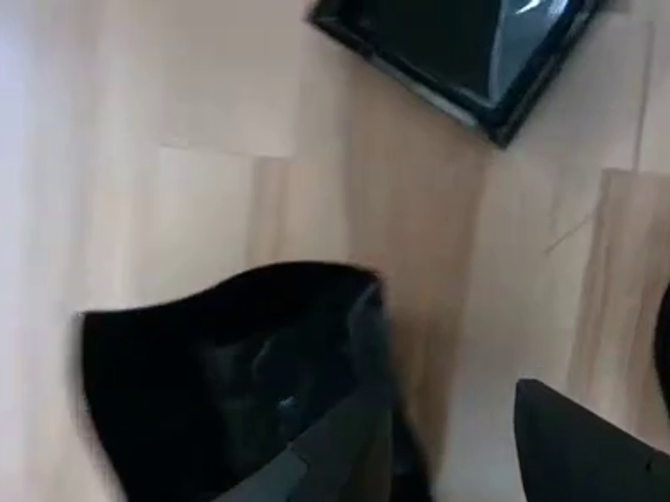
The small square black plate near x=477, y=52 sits 93 millimetres from the gripper's fingertips.
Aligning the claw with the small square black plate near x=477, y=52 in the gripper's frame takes 7 millimetres right and 70 millimetres up.
